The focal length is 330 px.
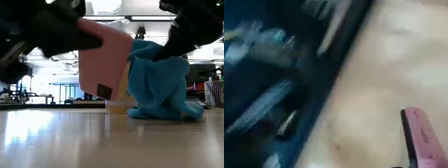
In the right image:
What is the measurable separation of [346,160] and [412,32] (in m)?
0.196

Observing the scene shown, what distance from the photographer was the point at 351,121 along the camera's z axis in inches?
19.24

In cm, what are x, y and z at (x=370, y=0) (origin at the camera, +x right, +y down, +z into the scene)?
(6.7, -15.3, 63.3)

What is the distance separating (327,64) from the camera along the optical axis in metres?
0.621

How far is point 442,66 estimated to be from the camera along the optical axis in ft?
1.143

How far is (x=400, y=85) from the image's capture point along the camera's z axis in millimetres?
413

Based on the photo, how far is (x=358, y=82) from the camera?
537 mm

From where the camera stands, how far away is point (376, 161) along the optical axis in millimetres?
373

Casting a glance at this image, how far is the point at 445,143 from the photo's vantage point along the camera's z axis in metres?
0.284

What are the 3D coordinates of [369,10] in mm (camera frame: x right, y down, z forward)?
(65, -135, 635)

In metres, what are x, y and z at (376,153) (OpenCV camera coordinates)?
(0.048, 0.081, 0.383)

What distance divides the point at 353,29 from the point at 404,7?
13.1cm

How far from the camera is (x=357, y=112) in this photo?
0.486 m

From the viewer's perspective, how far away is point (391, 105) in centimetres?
41.0

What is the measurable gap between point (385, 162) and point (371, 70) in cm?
19.3
